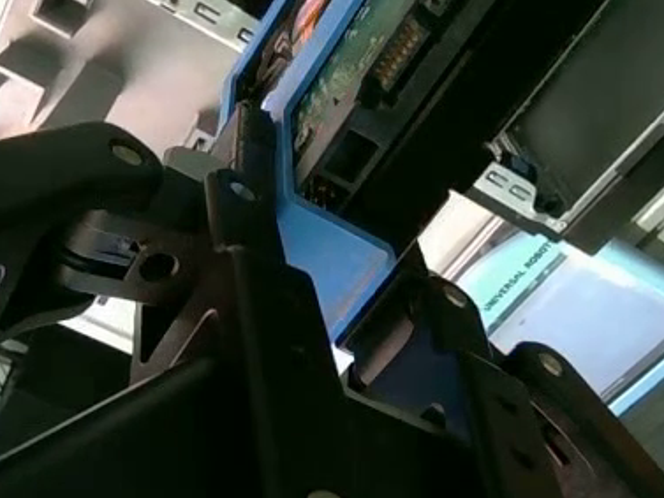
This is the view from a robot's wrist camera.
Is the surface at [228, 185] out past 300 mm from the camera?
no

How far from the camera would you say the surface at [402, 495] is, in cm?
approx. 8.5 cm

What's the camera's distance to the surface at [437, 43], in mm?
approx. 126 mm

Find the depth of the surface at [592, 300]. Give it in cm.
approx. 58.7 cm

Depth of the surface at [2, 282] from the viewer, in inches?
approx. 3.6 in

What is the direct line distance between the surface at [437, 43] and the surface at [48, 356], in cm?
approx. 136.4 cm

